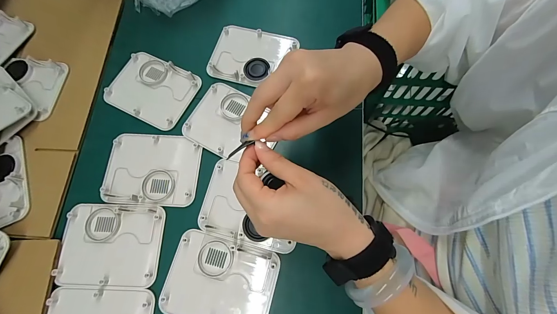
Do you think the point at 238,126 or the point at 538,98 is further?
the point at 238,126

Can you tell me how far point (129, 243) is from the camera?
33.3 cm

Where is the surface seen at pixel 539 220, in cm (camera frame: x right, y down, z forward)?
(20.6, 5.0, 21.2)

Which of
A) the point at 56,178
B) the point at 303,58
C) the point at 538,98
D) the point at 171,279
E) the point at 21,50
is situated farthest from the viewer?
the point at 21,50

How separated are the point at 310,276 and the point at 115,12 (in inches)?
19.98

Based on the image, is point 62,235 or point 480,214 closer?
point 480,214

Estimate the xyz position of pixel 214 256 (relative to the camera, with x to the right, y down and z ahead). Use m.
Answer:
(-0.077, 0.121, 0.326)

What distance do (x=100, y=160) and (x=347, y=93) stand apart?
34.2 cm

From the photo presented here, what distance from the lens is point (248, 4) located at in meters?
0.451

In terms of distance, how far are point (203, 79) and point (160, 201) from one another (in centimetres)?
18.7

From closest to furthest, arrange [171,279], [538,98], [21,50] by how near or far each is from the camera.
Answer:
[538,98] → [171,279] → [21,50]

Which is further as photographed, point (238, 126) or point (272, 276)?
point (238, 126)

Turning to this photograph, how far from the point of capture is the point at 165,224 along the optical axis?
1.119 ft

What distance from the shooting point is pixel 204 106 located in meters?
0.384

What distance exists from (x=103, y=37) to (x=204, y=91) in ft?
0.689

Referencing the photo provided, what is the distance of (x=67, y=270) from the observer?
0.324 m

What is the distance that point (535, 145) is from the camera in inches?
8.52

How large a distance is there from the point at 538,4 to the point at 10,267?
23.63 inches

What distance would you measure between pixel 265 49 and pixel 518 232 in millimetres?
374

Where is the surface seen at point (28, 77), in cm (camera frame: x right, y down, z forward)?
(-38.1, -12.1, 40.8)

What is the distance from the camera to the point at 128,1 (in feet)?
1.455

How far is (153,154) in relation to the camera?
37.0 cm

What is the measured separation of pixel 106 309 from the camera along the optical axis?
0.312m
